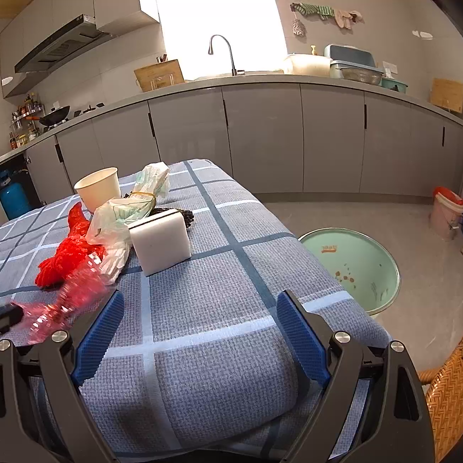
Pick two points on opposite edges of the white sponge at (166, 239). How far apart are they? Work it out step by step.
Actual size ≈ 5.5 cm
Endpoints: (135, 251), (186, 232)
Size in the image = √((186 - 135)² + (251 - 232)²) = 54 px
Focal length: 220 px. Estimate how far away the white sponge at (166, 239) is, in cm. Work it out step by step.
Depth = focal length · actual size / size in the image = 220 · 5.5 / 54 = 22.4 cm
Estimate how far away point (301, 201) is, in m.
1.260
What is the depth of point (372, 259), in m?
0.346
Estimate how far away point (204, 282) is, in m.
0.207
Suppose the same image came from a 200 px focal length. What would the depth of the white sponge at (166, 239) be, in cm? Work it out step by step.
Depth = focal length · actual size / size in the image = 200 · 5.5 / 54 = 20.4 cm
